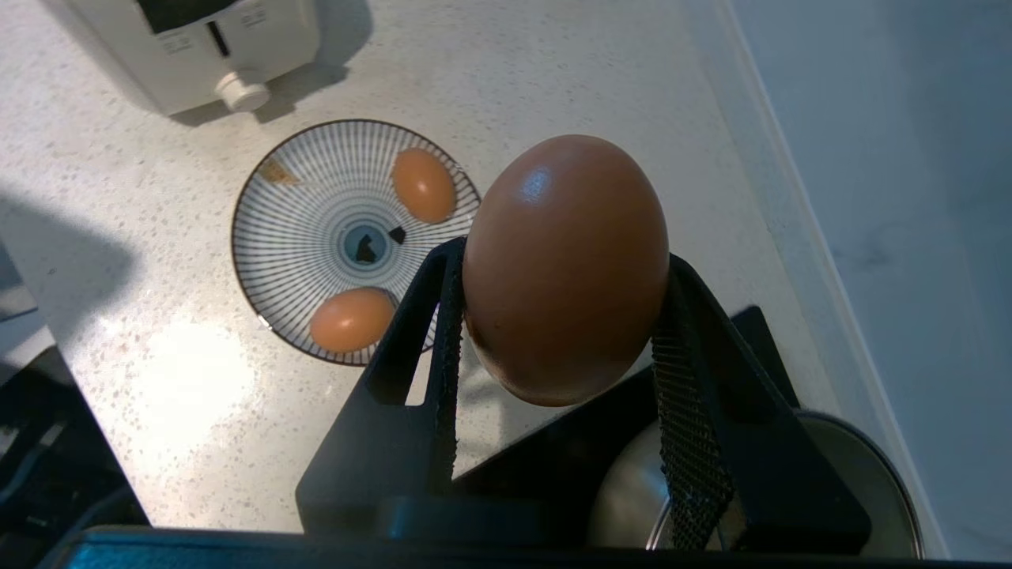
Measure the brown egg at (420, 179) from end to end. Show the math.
Physical size ≈ 5.6 cm
Edges: (406, 150), (441, 221)
Size in pixels = √((441 − 406)² + (221 − 150)²) = 79 px
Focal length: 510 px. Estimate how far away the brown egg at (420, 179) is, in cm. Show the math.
Depth = focal length × physical size ÷ size in pixels = 510 × 5.6 ÷ 79 = 36.2 cm
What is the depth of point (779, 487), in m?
0.074
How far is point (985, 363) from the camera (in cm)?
41.6
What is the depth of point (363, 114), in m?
0.388
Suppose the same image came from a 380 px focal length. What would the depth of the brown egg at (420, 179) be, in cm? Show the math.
Depth = focal length × physical size ÷ size in pixels = 380 × 5.6 ÷ 79 = 26.9 cm
